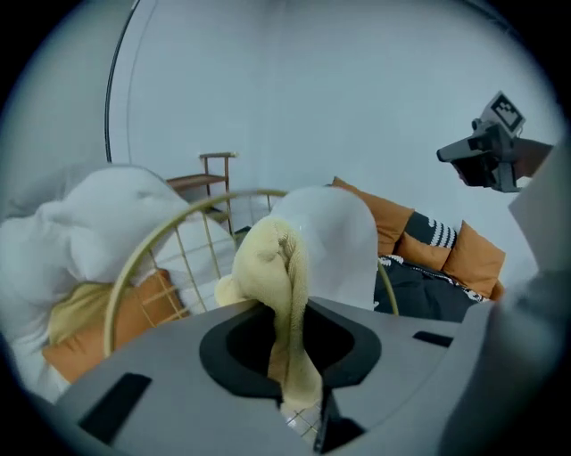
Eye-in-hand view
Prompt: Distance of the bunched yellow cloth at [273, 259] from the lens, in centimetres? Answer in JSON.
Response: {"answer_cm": 8.8}

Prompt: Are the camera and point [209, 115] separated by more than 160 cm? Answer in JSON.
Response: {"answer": false}

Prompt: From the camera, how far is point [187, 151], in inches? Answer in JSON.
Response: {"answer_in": 26.2}

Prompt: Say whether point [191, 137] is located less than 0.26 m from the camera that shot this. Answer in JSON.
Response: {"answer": false}

